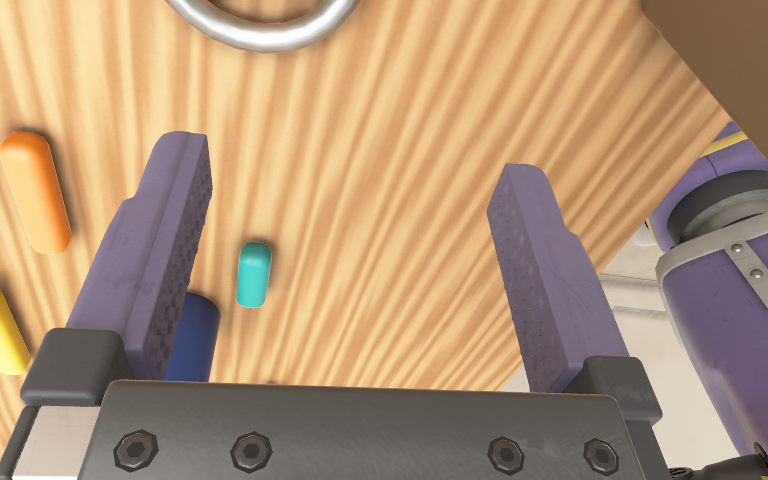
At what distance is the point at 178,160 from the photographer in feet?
0.360

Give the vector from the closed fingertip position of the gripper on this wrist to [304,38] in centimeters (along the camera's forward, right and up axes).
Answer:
(12.5, -3.2, 8.0)

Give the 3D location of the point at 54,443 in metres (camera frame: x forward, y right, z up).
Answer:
(0.068, -0.042, -0.026)

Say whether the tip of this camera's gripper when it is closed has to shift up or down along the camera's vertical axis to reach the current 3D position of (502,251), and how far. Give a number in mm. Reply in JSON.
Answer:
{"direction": "down", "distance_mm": 19}

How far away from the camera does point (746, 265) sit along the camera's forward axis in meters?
0.462

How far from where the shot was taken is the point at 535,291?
0.349 feet

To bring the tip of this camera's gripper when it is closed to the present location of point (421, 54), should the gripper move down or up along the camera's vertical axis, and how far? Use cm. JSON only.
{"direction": "up", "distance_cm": 8.1}

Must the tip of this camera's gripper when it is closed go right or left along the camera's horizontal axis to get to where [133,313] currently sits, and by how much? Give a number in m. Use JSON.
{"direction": "left", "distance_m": 0.034}

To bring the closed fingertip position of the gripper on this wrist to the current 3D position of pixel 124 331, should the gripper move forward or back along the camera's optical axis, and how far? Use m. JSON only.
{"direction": "back", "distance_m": 0.047}

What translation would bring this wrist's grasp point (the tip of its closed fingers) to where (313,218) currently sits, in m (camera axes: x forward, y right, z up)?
(0.232, -0.042, -0.001)

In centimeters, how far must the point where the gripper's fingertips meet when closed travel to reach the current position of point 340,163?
20.2

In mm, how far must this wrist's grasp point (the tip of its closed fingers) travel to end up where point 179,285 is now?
49

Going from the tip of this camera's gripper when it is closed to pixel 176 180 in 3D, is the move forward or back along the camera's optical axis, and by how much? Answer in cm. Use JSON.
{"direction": "back", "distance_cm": 2.3}

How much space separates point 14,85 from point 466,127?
245mm

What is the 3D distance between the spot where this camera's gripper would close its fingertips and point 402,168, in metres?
0.207

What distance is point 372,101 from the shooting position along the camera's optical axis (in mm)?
297

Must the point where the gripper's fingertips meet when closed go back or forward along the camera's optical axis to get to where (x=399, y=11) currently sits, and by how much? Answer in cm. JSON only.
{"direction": "forward", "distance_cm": 13.1}

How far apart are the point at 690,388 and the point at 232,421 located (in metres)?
1.777

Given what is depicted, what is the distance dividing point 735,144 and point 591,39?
0.380m

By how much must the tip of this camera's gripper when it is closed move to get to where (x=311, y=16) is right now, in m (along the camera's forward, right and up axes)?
(0.120, -0.028, 0.089)
